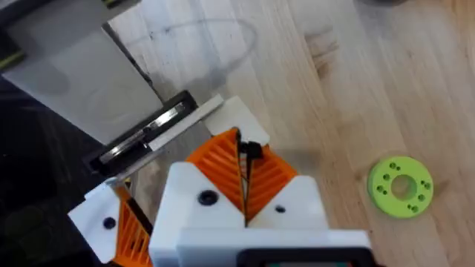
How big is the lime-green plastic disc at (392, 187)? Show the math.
True size ≈ 9.1 cm
Opposite edges: (368, 187), (433, 187)
Size in the image = 433 − 368 = 65 px
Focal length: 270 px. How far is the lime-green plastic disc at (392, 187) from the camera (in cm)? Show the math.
Depth = focal length × true size ÷ size in the image = 270 × 9.1 ÷ 65 = 37.8 cm
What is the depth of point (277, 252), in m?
0.105
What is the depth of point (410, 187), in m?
0.399
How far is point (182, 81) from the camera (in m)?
0.418
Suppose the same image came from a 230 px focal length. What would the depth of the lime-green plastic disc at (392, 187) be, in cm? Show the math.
Depth = focal length × true size ÷ size in the image = 230 × 9.1 ÷ 65 = 32.2 cm
